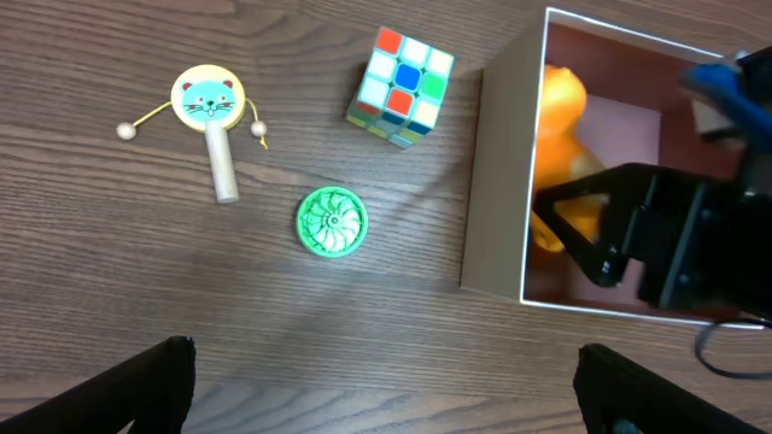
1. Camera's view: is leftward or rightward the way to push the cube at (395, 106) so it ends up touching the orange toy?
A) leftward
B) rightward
B) rightward
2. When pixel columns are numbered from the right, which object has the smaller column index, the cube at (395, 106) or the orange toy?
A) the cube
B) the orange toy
B) the orange toy
